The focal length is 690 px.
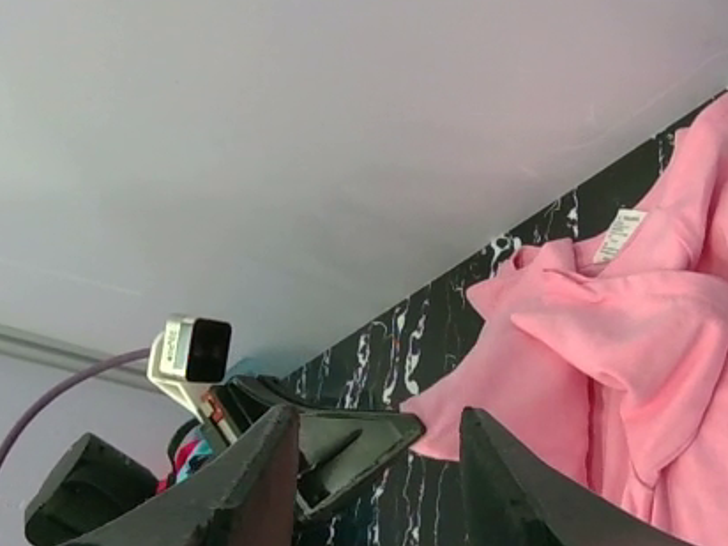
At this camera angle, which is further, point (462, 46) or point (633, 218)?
point (633, 218)

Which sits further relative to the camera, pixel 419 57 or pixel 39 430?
pixel 39 430

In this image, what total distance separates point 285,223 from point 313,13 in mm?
228

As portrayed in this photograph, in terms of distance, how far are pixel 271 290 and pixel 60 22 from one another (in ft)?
1.135

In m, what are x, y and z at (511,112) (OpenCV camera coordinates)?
(0.100, -0.108, 0.475)

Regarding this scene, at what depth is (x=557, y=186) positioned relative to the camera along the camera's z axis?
53.8cm

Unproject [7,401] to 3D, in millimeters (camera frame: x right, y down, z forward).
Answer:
(-448, 163, 868)

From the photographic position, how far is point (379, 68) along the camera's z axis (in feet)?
1.480

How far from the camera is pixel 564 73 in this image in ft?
1.449

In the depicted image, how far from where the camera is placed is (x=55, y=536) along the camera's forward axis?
367mm

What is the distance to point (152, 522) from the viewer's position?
0.278ft

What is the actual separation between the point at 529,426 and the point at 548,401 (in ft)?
0.069

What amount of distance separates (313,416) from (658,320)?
19.5 cm

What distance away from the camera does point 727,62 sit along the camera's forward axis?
421mm

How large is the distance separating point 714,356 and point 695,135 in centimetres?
13.0

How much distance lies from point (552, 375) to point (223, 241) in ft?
1.122

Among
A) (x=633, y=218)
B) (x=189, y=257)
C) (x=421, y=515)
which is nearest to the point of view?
(x=633, y=218)

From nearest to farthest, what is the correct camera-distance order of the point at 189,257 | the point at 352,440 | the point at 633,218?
the point at 352,440
the point at 633,218
the point at 189,257

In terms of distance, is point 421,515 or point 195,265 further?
point 195,265

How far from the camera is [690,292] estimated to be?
0.360m

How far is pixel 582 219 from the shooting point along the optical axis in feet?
1.692

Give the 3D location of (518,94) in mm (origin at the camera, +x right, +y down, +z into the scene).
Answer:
(101, -116, 460)

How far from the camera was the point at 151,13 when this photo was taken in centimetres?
43.0
